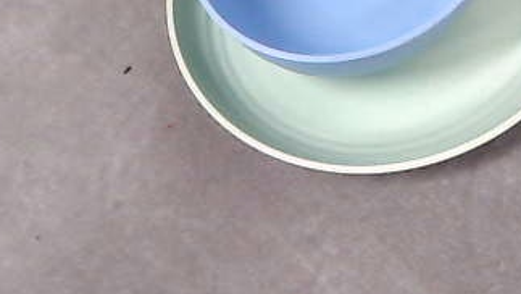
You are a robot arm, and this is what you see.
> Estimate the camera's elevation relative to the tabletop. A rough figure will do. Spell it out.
Thirty-two centimetres.
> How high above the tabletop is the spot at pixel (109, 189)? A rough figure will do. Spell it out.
Zero centimetres.
